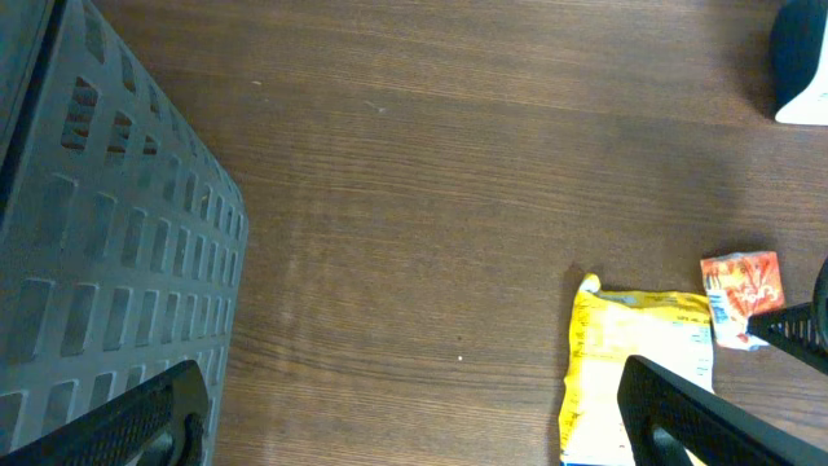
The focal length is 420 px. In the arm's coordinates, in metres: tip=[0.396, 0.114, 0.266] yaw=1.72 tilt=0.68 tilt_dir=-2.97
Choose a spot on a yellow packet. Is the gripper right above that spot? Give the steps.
Yellow packet: at (628, 322)
Going straight down, the gripper lands at: (417, 345)
Gap right in the image ≈ 0.173 m
Gap up in the image ≈ 0.021 m
Image right, in the arm's axes = (cos(yaw), sin(yaw)) = (cos(1.72), sin(1.72)) = (-0.149, 0.989)
Image up, in the arm's axes = (-sin(yaw), cos(yaw)) = (-0.989, -0.149)
Move = gap right × image right + gap up × image up = 0.173 × (-0.149, 0.989) + 0.021 × (-0.989, -0.149) = (-0.047, 0.168) m
Goal = tip + move = (0.396, 0.114) + (-0.047, 0.168) = (0.349, 0.282) m
Distance to move = √((-0.047)² + 0.168²) = 0.174 m
Lined up (within 0.02 m)? 0.174 ≥ 0.02, so no
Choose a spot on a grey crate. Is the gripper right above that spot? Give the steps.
Grey crate: at (124, 231)
Going straight down, the gripper lands at: (417, 345)
Gap right in the image ≈ -0.136 m
Gap up in the image ≈ 0.055 m
Image right, in the arm's axes = (cos(yaw), sin(yaw)) = (cos(1.72), sin(1.72)) = (-0.149, 0.989)
Image up, in the arm's axes = (-sin(yaw), cos(yaw)) = (-0.989, -0.149)
Move = gap right × image right + gap up × image up = -0.136 × (-0.149, 0.989) + 0.055 × (-0.989, -0.149) = (-0.034, -0.143) m
Goal = tip + move = (0.396, 0.114) + (-0.034, -0.143) = (0.362, -0.029) m
Distance to move = √((-0.034)² + (-0.143)²) = 0.147 m
Lined up (within 0.02 m)? 0.147 ≥ 0.02, so no
